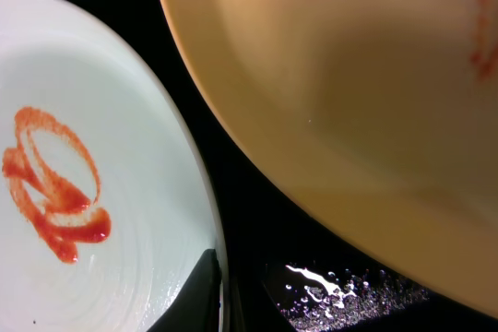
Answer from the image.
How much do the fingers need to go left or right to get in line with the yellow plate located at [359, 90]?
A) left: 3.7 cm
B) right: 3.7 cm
B
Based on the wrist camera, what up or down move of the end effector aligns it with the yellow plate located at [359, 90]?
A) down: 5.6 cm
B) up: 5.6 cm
B
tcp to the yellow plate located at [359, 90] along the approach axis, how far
0.8 cm
